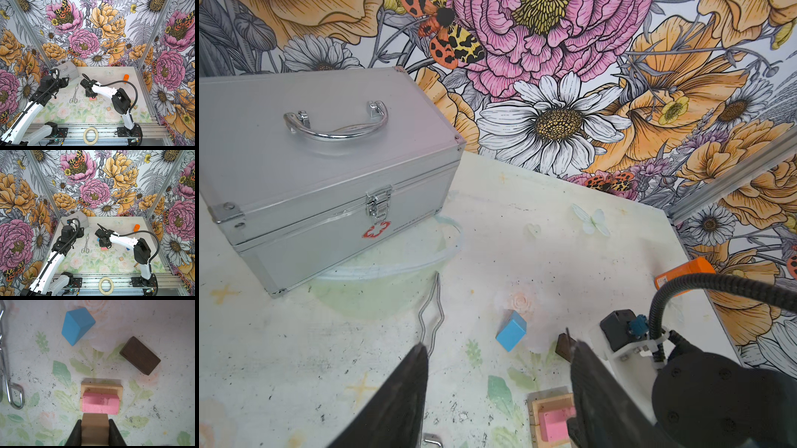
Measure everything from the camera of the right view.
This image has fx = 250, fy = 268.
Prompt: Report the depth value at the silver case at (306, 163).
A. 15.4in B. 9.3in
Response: B

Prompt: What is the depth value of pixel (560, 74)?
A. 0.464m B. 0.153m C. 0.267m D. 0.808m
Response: A

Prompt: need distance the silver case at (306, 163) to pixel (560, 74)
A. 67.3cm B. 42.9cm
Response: B

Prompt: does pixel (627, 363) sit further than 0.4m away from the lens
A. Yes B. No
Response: B

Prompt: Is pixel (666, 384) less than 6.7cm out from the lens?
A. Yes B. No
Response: B

